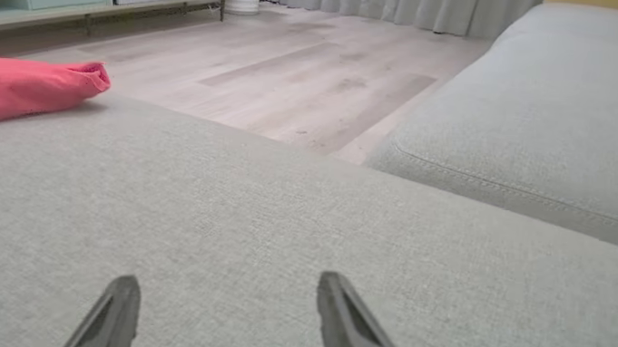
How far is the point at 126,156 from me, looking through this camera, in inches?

12.7

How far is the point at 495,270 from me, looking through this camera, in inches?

10.2

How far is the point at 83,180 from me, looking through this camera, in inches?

11.1

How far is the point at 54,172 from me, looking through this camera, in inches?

11.3

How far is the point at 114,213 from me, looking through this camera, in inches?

9.8

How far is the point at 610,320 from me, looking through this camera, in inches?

9.3

